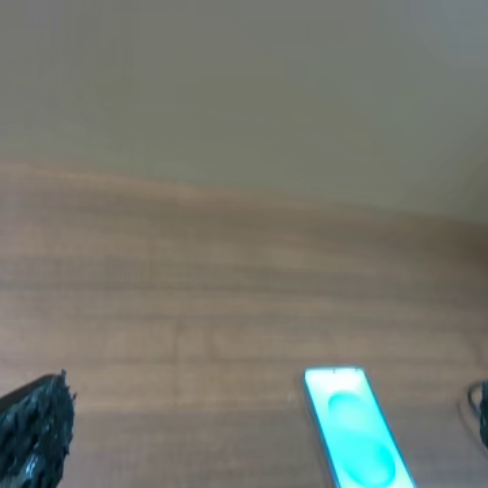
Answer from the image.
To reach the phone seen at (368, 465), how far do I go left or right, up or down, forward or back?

7.1 centimeters to the right, 26.3 centimeters down, 18.2 centimeters forward

